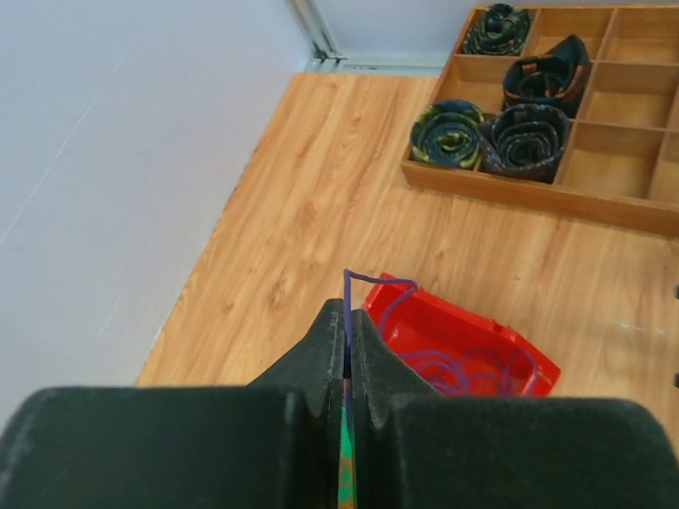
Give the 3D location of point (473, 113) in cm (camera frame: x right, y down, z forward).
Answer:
(15.4, -16.1, 52.1)

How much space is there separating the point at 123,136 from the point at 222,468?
1.875 ft

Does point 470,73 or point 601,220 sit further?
point 470,73

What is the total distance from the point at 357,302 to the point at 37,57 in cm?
40.3

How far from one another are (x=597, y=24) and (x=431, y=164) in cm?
27.1

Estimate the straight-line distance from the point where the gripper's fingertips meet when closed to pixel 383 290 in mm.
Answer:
309

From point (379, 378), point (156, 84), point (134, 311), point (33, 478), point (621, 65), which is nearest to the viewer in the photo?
point (33, 478)

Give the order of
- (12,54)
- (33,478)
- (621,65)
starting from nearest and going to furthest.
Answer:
(33,478) < (12,54) < (621,65)

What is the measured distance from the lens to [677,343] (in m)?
0.400

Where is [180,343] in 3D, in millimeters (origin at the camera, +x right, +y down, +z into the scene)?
(-209, 117, 606)

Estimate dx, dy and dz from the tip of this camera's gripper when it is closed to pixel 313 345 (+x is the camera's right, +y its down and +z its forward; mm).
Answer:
(-9, 1, -43)

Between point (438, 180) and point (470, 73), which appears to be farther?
point (470, 73)

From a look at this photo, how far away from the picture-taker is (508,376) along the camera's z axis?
1.407ft

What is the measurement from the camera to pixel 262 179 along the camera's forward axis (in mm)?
680

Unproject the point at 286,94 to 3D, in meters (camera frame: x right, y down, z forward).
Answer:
(-0.084, -0.257, 0.741)

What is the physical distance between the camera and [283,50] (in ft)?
2.382

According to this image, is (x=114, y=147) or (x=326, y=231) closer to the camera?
(x=114, y=147)

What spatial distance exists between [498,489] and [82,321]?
1.937ft

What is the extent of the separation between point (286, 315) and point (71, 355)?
0.817 ft

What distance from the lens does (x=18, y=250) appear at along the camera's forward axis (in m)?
0.458

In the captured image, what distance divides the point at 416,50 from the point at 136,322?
574 mm

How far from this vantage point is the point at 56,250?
490mm

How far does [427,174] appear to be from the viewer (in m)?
0.533

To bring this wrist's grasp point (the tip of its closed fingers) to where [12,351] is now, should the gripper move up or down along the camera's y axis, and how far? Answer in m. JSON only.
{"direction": "down", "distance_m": 0.079}

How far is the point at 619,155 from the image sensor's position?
1.604ft

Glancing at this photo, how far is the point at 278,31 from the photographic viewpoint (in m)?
0.708

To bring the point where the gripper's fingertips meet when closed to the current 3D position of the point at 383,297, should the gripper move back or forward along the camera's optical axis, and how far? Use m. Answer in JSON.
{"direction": "forward", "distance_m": 0.310}
